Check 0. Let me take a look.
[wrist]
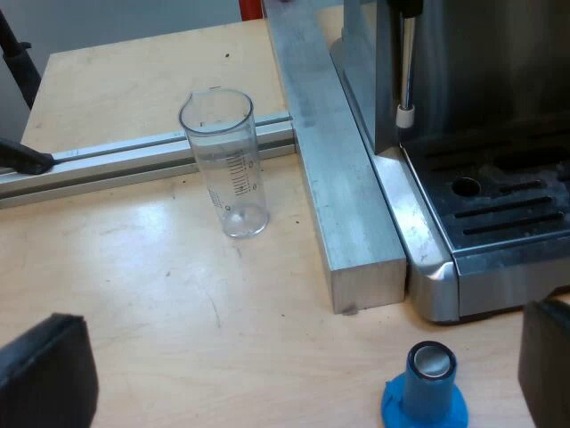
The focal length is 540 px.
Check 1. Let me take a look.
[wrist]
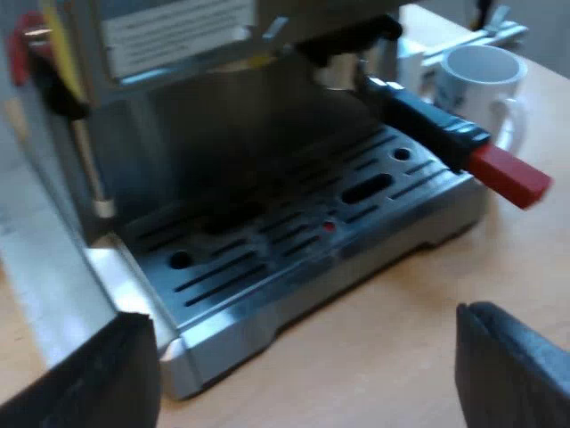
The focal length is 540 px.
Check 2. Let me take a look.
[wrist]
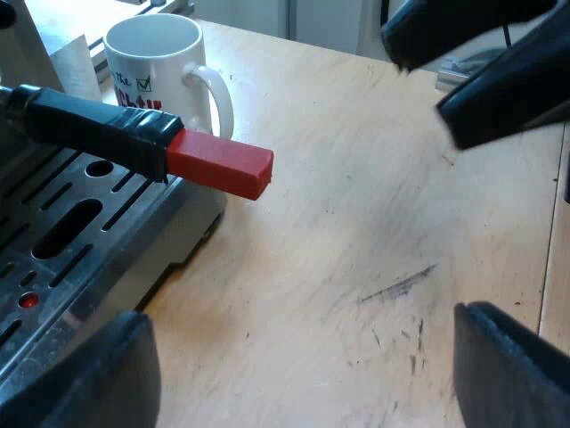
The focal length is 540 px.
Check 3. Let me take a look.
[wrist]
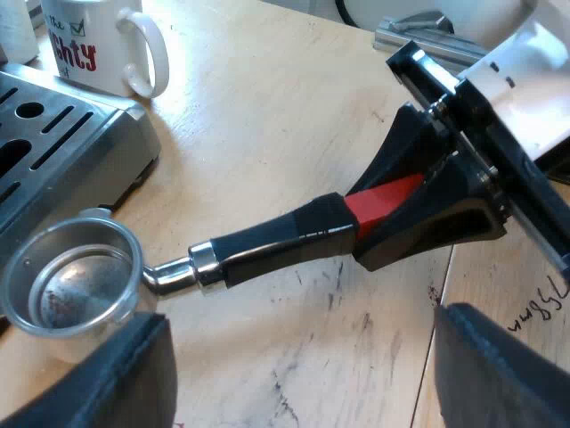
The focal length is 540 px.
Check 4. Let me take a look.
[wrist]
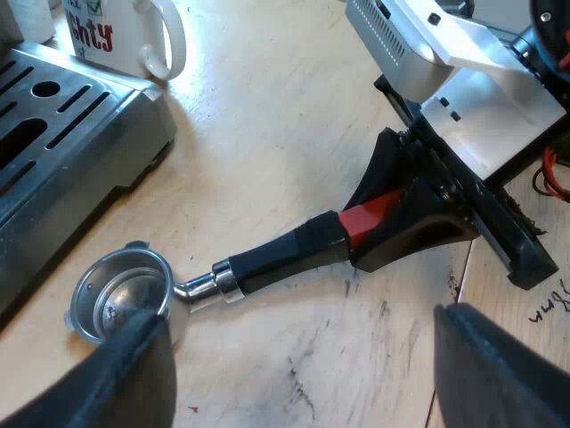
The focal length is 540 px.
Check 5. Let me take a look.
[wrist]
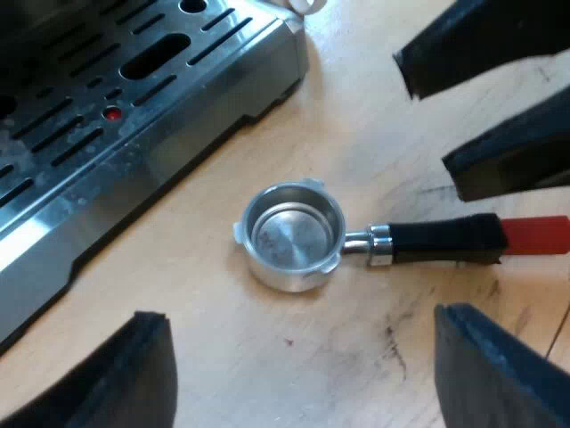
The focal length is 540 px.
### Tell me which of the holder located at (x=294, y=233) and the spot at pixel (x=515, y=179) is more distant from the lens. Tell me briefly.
The holder located at (x=294, y=233), by depth.

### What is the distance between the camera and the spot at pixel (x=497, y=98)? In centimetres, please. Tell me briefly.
Estimated at 44 cm.

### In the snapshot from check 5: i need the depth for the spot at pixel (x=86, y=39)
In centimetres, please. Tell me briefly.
Its depth is about 35 cm.

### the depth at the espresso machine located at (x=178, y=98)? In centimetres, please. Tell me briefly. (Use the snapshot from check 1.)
It's 39 cm away.

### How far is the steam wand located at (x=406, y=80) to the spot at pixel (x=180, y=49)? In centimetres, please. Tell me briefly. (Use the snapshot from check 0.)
Looks like 40 cm.

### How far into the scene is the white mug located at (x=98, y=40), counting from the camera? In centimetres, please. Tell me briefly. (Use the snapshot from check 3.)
About 45 cm from the camera.

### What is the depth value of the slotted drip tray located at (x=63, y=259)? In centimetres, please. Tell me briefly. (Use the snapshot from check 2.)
About 32 cm.

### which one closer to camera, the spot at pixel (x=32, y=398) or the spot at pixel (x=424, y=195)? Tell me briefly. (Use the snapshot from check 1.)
The spot at pixel (x=32, y=398) is closer to the camera.

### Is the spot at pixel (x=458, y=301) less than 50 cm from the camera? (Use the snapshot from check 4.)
Yes

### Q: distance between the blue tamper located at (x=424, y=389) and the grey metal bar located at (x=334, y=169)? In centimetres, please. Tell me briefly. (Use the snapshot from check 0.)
I get 19 cm.

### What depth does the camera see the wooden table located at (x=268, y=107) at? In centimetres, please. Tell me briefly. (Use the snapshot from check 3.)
It's about 51 cm away.

